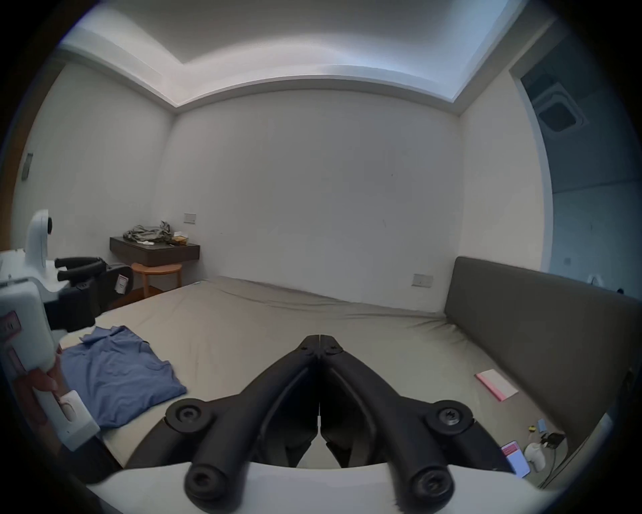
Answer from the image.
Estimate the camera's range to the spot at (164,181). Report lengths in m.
About 1.612 m
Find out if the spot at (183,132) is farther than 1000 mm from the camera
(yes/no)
Yes
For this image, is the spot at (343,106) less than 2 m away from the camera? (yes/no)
Yes
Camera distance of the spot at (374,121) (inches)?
About 51.3 in
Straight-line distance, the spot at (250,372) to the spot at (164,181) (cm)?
About 230.3 cm
